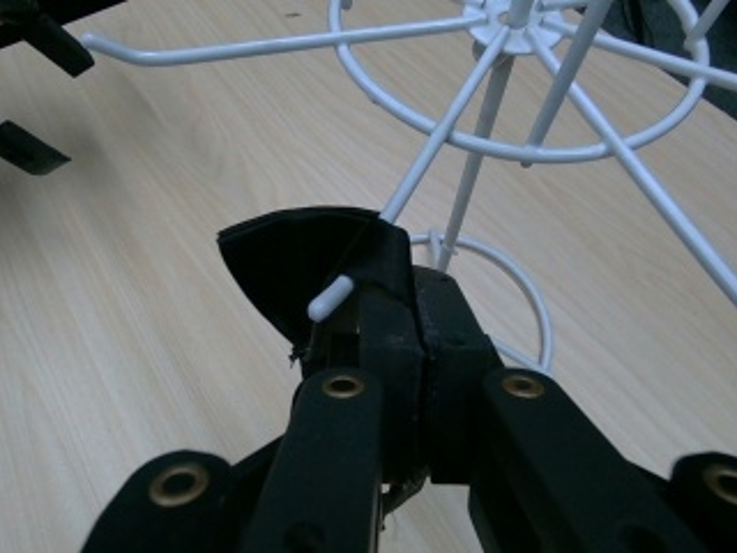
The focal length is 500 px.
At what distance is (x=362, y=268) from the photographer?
0.357 feet

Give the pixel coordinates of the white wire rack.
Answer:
[517, 139]

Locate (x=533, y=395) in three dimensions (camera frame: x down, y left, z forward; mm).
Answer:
(17, -23, 71)

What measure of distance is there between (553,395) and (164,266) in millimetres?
307

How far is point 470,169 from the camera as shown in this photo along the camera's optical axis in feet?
0.606

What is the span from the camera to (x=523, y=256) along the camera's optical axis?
339 mm

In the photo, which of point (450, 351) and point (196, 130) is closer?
point (450, 351)

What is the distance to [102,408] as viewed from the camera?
284mm

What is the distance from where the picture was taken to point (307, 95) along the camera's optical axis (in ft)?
1.333

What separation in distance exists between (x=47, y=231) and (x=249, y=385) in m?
0.187

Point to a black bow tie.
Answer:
[316, 266]

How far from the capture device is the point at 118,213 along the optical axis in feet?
1.147

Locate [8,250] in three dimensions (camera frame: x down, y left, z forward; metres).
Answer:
(-0.018, 0.245, 0.333)

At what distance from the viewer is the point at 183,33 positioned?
1.451 ft

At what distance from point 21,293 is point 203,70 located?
0.750 ft

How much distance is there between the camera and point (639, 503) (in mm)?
52

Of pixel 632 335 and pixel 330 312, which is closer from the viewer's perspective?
pixel 330 312

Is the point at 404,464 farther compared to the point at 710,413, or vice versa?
the point at 710,413

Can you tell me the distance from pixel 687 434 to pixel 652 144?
0.220 meters
